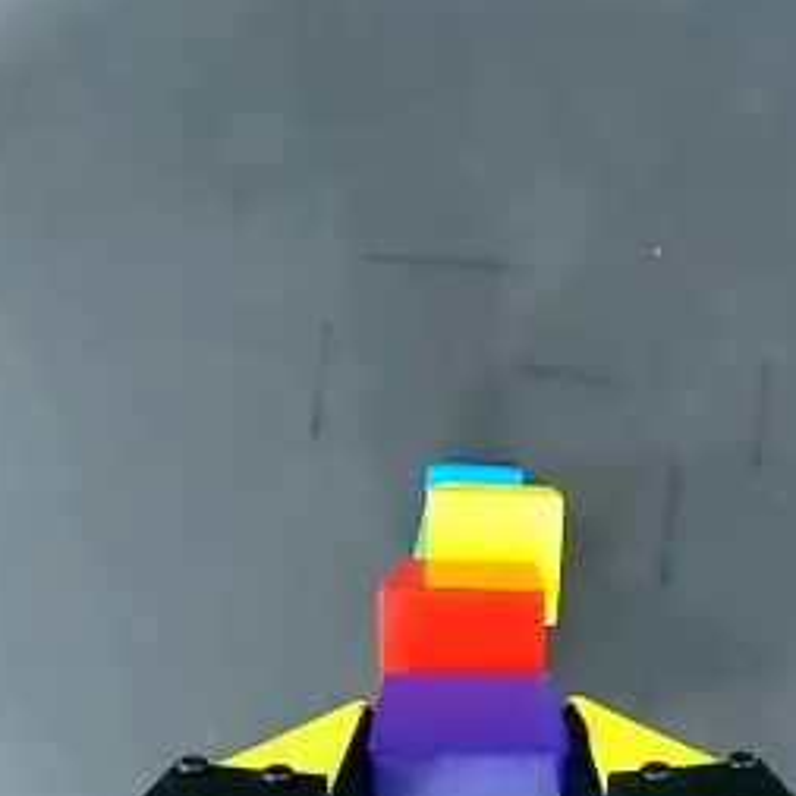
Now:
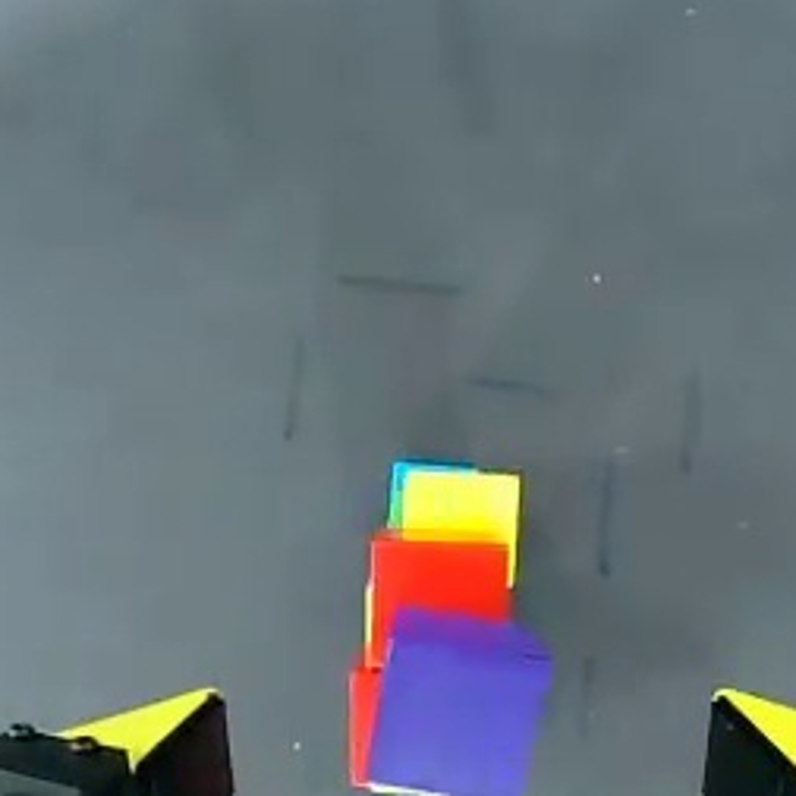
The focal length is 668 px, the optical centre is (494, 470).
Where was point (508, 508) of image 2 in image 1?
[549, 524]
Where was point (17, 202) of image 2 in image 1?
[33, 193]
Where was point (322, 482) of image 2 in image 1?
[355, 481]
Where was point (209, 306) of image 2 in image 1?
[232, 294]
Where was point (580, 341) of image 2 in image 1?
[635, 323]
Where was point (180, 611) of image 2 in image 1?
[209, 616]
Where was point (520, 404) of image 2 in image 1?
[570, 394]
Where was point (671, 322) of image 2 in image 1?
[735, 302]
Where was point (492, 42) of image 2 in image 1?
out of view
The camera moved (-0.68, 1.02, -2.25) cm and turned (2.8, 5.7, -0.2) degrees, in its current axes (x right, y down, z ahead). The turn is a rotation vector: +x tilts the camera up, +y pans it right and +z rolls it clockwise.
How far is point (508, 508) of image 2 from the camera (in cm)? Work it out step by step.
Match in image 1: (549, 524)
Lens distortion: small
With the camera's turn undone = (549, 524) rotated by (-2.8, -5.7, 0.2) degrees = (482, 557)
Disparity in y = 557 - 508 = 49 px
Pixels from centre = 557 - 470 = 87 px
Depth = (focal length * move down - pixels from centre * move ahead) / disparity = (668 * 1.02 - 87 * (-2.25)) / 49 = (681.36 - (-195.75)) / 49 = 877.11 / 49 = 17.9 cm
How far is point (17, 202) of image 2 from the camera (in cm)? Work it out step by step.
Match in image 1: (33, 193)
Lens distortion: too large to triangulate
Depth by eye ~ 24.7 cm
